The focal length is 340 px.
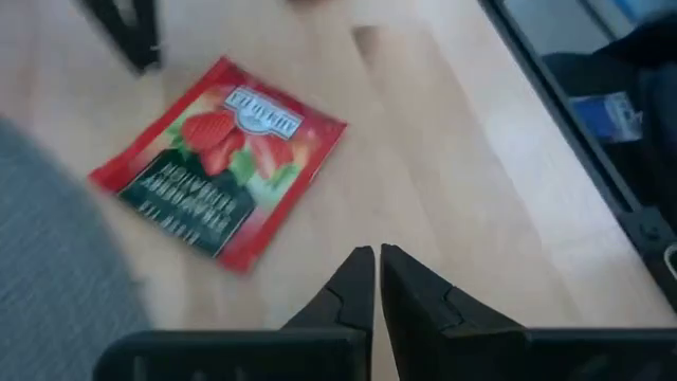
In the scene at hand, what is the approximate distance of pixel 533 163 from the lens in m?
0.166

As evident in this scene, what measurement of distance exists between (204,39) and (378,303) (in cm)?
14.5

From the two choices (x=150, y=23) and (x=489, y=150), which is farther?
(x=489, y=150)

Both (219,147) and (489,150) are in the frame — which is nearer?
(219,147)

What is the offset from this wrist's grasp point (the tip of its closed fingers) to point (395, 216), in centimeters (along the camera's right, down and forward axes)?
(1.2, -1.0, 3.2)

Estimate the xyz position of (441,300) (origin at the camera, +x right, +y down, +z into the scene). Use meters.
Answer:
(0.020, 0.021, 0.068)

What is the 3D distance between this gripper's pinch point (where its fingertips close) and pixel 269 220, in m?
0.044

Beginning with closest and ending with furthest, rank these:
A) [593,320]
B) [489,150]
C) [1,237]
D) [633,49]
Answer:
[1,237] < [593,320] < [489,150] < [633,49]

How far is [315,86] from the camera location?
164 mm

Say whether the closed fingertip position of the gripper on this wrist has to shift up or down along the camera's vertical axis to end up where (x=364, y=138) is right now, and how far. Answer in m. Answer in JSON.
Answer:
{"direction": "up", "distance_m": 0.044}

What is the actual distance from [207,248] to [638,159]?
1.747ft

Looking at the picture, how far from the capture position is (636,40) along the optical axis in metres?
0.522

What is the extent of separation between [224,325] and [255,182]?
5.4cm

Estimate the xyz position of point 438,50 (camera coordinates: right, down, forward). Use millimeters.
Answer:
(54, -80, 190)

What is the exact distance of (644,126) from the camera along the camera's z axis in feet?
1.496

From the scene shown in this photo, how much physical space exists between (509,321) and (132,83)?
6.48 inches

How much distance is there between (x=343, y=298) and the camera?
0.226 feet

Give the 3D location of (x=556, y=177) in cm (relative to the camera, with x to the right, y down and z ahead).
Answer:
(10.4, -0.8, 16.5)

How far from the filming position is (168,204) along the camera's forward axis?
127 mm

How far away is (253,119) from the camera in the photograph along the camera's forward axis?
149 mm

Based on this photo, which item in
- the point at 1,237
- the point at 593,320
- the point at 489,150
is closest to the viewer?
the point at 1,237

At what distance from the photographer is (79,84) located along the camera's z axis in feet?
0.468

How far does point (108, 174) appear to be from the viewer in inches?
5.05

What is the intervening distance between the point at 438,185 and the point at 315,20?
0.111 m

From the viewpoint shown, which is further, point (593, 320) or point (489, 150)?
point (489, 150)

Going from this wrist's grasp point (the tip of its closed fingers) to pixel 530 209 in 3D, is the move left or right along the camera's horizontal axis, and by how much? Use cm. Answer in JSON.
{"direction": "right", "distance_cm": 7.6}
